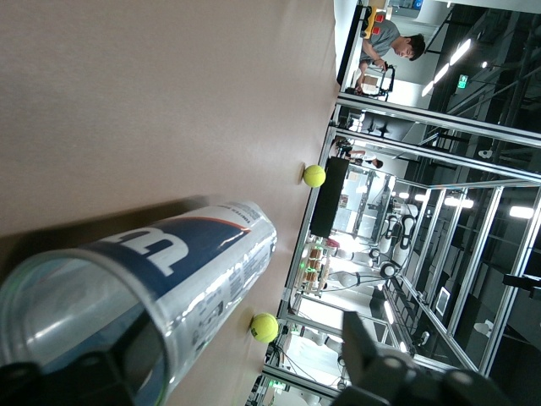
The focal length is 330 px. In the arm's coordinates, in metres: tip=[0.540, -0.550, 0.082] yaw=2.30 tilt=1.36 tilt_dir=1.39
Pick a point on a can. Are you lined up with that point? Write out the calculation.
Can: at (143, 293)
Going straight down, the gripper lands at: (217, 318)
Error right in the picture ≈ -0.011 m
Error up in the picture ≈ 0.053 m
Picture right, in the arm's axes = (cos(yaw), sin(yaw)) = (cos(2.30), sin(2.30)) = (-0.666, 0.746)
Picture up, in the arm's axes = (-sin(yaw), cos(yaw)) = (-0.746, -0.666)
Move = error right × picture right + error up × picture up = -0.011 × (-0.666, 0.746) + 0.053 × (-0.746, -0.666) = (-0.032, -0.044) m
Goal = tip + move = (0.540, -0.550) + (-0.032, -0.044) = (0.508, -0.594) m
Length of the move = √((-0.032)² + (-0.044)²) = 0.054 m
Lined up (within 0.02 m)? 0.054 ≥ 0.02, so no
